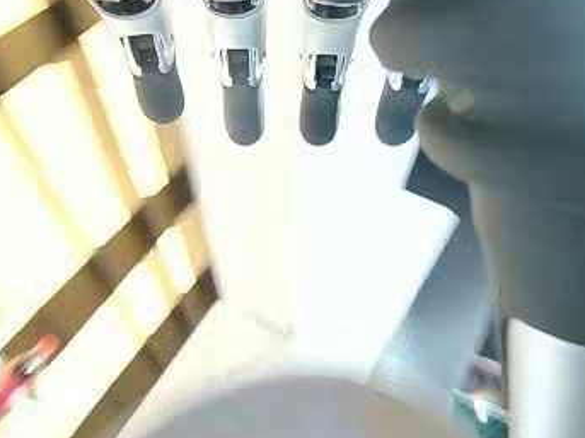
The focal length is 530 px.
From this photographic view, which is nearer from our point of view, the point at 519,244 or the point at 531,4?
the point at 531,4

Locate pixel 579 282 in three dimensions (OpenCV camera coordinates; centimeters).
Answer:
(4.1, 0.9, 7.9)

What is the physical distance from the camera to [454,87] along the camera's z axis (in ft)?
0.231

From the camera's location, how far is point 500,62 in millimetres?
64

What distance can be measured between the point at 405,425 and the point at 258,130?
0.497 feet

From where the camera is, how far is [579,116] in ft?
0.206

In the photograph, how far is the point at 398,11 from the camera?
6.8cm

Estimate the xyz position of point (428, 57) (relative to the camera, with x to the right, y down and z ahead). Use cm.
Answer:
(1.7, -2.0, 6.9)

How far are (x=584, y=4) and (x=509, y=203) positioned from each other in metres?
0.028

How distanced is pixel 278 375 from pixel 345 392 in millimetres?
32

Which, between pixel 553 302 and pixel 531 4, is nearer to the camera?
pixel 531 4

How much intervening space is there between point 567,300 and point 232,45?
0.404 feet

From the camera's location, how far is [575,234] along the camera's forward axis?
7.4 cm

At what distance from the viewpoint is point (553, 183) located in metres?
0.069

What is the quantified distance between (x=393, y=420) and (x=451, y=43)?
0.220m

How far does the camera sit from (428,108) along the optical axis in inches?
3.13

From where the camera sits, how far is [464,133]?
2.88 inches

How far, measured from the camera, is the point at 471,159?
7.4 cm

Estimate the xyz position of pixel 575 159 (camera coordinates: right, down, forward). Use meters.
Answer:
(0.034, -0.007, 0.066)
